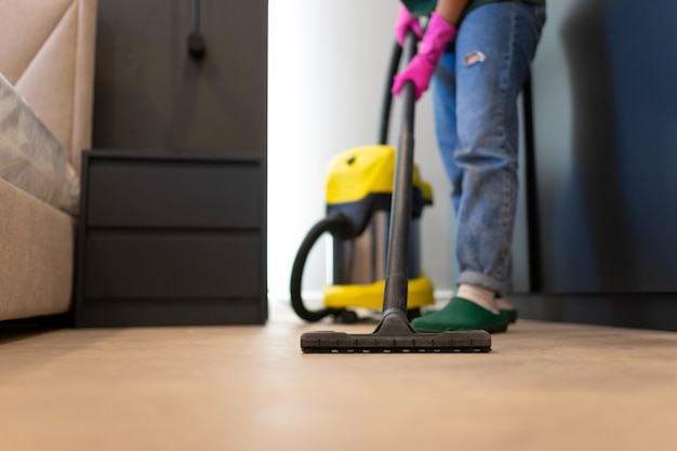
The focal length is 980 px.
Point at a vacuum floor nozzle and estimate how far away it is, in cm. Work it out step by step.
Location: (396, 340)
Opposite edges: (301, 340), (489, 340)
Apparent span = 489 - 301 = 188 px
True span ≈ 32.1 cm
Depth = focal length × true span / apparent span = 980 × 32.1 / 188 = 167.3 cm
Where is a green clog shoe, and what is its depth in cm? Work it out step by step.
Location: (461, 318)
Opposite edges: (411, 321), (507, 318)
Apparent span = √((507 - 411)² + (321 - 318)²) = 96 px
True span ≈ 20.7 cm
Depth = focal length × true span / apparent span = 980 × 20.7 / 96 = 211.3 cm
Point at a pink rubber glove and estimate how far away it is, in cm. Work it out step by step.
Location: (426, 56)
Opposite edges: (398, 94), (446, 21)
Apparent span = √((446 - 398)² + (94 - 21)²) = 87 px
True span ≈ 20.5 cm
Depth = focal length × true span / apparent span = 980 × 20.5 / 87 = 230.9 cm
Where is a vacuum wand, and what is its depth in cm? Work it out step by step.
Location: (398, 270)
Opposite edges: (394, 350), (411, 32)
Apparent span = √((411 - 394)² + (350 - 32)²) = 318 px
True span ≈ 55.9 cm
Depth = focal length × true span / apparent span = 980 × 55.9 / 318 = 172.3 cm
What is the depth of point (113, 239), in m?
2.594
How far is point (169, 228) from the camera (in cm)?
263.0
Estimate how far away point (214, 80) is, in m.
2.941
